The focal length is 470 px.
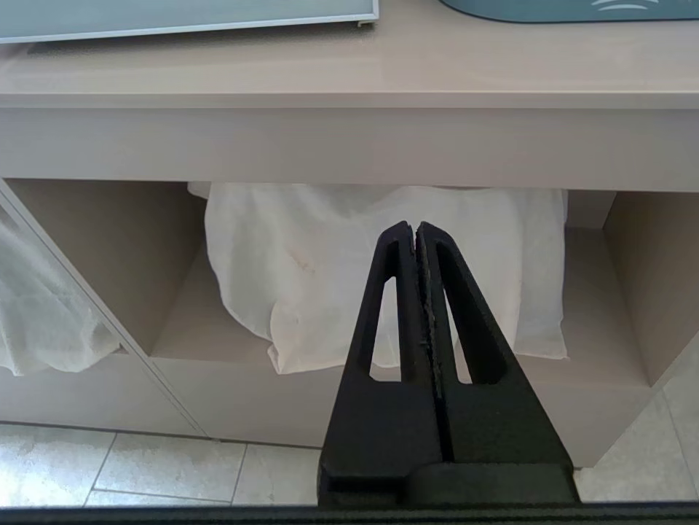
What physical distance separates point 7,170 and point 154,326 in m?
0.38

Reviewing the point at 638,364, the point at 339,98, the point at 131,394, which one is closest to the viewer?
the point at 339,98

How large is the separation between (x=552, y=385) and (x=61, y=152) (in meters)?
0.72

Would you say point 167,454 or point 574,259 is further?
point 167,454

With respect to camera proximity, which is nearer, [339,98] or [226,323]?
[339,98]

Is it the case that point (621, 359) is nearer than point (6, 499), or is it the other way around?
point (621, 359)

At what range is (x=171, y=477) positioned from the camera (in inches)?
42.48

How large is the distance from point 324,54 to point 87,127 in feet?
0.75

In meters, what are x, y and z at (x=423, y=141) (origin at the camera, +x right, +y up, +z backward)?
(0.065, 0.105, -0.407)

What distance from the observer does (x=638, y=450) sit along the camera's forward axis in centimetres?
103.1

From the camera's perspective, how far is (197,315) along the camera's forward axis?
86.5 centimetres

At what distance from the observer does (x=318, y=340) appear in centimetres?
75.3

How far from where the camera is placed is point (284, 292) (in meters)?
0.74

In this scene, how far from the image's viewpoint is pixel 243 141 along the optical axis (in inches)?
17.16

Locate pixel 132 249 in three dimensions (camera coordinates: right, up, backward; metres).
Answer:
(-0.343, 0.020, -0.769)

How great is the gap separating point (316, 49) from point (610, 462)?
3.528 feet

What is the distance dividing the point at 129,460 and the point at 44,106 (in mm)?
937

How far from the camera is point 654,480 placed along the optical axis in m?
0.99

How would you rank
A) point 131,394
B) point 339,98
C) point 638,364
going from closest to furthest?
point 339,98 < point 638,364 < point 131,394

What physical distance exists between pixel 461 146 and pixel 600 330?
0.52 meters

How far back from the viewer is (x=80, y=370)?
0.84 m

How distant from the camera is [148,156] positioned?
0.47 metres

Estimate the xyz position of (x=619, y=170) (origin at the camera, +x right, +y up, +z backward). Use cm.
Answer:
(24.1, 8.1, -40.4)
